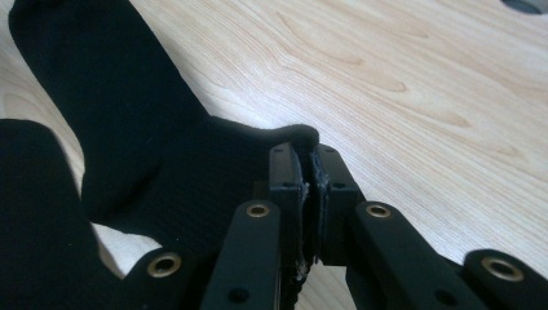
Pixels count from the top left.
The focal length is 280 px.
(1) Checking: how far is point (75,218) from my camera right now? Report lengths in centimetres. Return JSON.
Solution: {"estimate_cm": 18.2}
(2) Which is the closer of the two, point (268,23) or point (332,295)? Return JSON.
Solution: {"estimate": "point (332,295)"}
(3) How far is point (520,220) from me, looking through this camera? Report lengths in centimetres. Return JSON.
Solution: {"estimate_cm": 16.9}
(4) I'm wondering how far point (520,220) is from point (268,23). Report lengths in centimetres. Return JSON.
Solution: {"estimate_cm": 24.3}
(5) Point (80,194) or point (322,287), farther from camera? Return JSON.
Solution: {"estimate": "point (80,194)"}
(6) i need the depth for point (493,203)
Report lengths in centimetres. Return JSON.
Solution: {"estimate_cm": 17.5}
